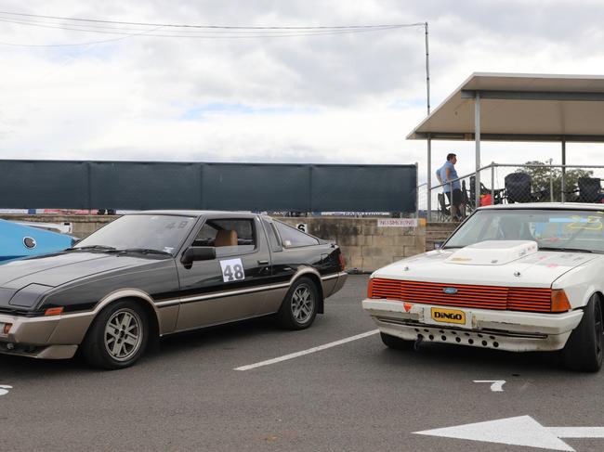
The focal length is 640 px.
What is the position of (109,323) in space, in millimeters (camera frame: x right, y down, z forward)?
(-1557, 788, 5176)

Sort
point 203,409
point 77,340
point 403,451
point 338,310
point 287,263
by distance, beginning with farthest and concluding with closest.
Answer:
point 338,310
point 287,263
point 77,340
point 203,409
point 403,451

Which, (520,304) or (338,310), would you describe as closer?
(520,304)

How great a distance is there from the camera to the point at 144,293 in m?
5.41

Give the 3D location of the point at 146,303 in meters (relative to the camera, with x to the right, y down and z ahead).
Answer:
(-1.33, 0.67, 5.50)

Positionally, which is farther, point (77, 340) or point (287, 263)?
point (287, 263)

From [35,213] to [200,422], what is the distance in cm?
1231

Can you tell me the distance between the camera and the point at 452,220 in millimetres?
14883

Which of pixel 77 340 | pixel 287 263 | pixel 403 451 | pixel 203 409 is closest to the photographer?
pixel 403 451

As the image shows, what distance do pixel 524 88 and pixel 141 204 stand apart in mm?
8786

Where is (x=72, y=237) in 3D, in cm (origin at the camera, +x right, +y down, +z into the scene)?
(-306, 15, 854)

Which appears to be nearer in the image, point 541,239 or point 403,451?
point 403,451

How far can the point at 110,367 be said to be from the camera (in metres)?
5.22

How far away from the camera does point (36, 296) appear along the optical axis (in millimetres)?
4859

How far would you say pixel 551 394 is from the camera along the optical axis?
15.3 ft

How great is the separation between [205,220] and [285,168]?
8.54 meters

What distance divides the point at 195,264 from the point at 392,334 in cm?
192

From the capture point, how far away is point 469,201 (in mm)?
14211

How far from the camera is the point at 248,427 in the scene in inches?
153

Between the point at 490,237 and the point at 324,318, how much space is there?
8.39 ft

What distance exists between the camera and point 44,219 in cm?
1383

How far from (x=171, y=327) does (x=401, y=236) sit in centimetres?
881

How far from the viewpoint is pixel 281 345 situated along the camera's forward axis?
6410 mm
